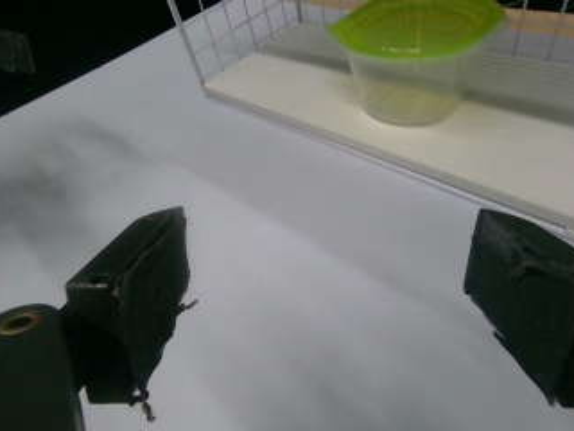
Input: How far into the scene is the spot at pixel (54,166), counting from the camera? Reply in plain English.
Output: 36.6 cm or so.
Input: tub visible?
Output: Yes.
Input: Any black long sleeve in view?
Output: No.
